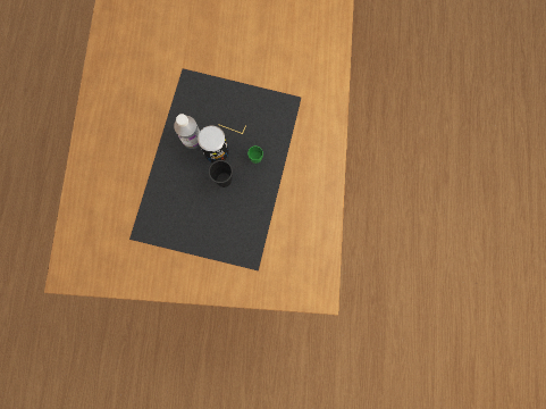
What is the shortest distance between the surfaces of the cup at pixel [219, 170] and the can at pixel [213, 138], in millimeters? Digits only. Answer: 20
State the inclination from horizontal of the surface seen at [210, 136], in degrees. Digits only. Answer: 0
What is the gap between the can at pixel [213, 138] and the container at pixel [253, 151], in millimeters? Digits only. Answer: 61
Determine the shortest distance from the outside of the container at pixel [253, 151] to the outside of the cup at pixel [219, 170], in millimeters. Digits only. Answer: 69
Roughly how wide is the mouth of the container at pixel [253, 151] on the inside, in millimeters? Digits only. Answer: 41
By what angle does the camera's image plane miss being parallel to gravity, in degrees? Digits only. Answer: 78
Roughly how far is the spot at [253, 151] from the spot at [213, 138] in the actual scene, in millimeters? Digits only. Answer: 149
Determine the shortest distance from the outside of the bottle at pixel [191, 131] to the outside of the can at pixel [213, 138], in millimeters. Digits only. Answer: 18
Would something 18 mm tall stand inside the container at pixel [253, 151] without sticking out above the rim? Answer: Yes.
